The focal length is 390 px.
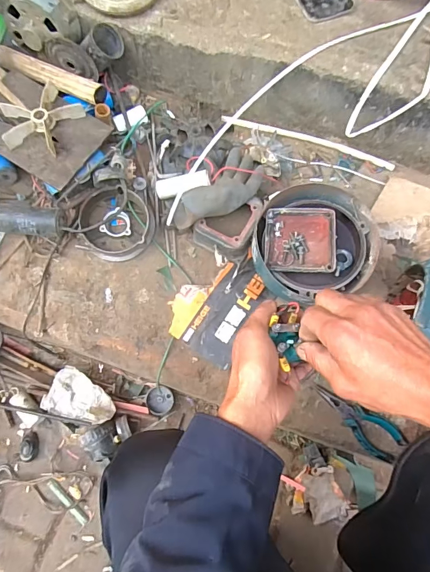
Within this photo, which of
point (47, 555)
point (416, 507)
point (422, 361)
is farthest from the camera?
point (47, 555)

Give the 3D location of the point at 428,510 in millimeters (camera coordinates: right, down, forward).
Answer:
(279, 294, 510)

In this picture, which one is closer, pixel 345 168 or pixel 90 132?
pixel 90 132

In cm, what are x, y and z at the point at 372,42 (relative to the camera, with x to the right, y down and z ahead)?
(25.9, -40.3, 64.2)

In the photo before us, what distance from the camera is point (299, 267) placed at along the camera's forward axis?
2.021 feet

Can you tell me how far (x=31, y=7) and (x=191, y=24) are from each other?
267 mm

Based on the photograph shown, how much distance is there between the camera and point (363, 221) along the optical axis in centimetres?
64.7

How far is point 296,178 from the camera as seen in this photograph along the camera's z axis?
75.9cm

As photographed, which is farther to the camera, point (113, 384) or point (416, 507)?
point (113, 384)

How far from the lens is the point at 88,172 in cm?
66.6

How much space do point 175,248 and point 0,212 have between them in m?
0.300

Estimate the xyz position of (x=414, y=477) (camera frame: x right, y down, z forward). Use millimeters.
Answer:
(288, 277, 560)

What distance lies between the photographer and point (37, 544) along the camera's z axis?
2.371 feet

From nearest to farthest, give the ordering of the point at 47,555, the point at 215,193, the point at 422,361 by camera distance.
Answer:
the point at 422,361 → the point at 215,193 → the point at 47,555

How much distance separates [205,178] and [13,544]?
76.2 cm

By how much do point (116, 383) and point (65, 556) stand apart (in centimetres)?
31.7

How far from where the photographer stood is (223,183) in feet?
2.167

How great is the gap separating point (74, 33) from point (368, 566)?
98.3cm

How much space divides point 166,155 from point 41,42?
0.938 feet

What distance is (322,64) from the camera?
636 mm

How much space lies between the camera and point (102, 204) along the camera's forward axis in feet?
2.387

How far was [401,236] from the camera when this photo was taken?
0.712 m

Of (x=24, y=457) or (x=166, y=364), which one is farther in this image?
(x=24, y=457)
